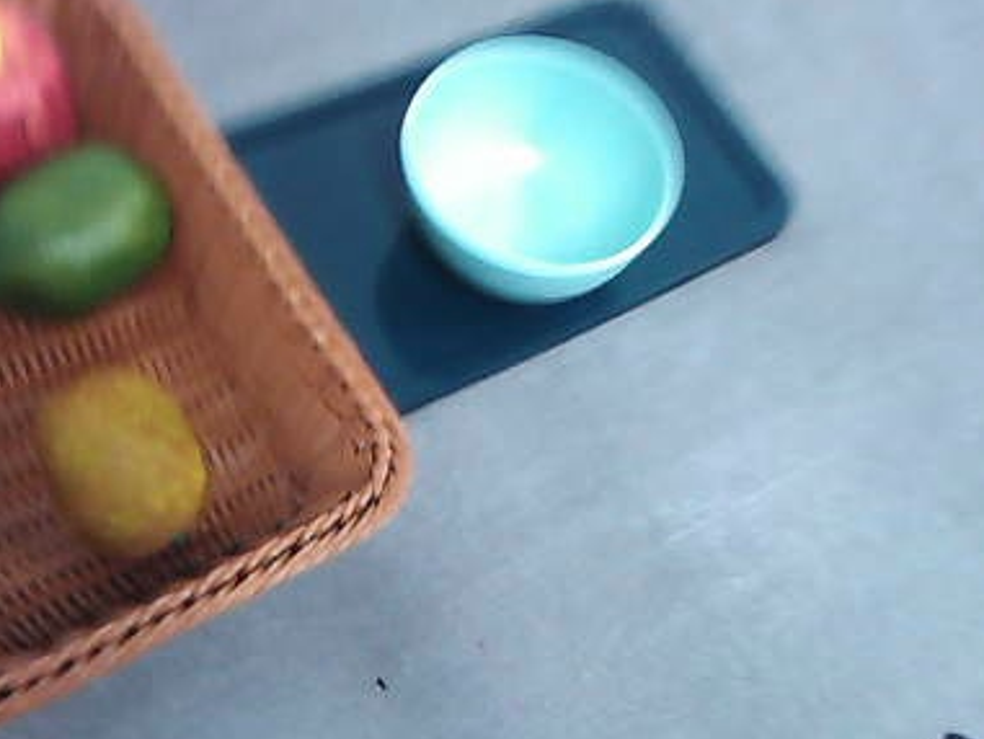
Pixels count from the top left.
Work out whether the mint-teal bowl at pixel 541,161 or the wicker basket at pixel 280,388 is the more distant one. mint-teal bowl
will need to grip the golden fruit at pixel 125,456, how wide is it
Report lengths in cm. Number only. 5.1
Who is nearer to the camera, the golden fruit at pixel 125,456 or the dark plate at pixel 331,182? golden fruit
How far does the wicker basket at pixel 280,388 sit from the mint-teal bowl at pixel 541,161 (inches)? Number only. 7.4
